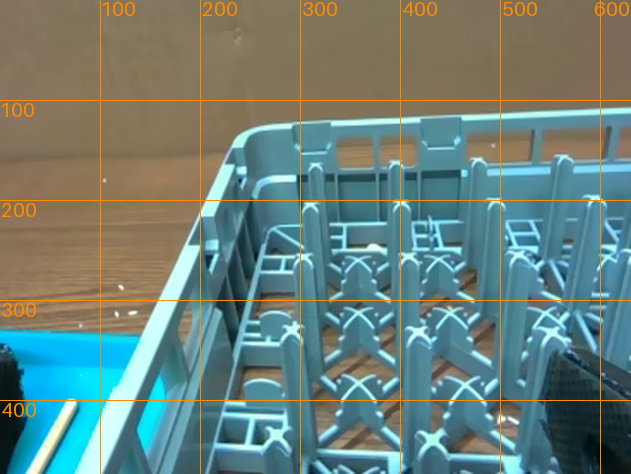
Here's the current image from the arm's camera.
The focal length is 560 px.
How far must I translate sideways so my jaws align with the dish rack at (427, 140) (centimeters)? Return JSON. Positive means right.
{"right_cm": 10.4}
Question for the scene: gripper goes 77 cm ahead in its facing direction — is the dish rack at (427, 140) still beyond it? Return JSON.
{"estimate": false}
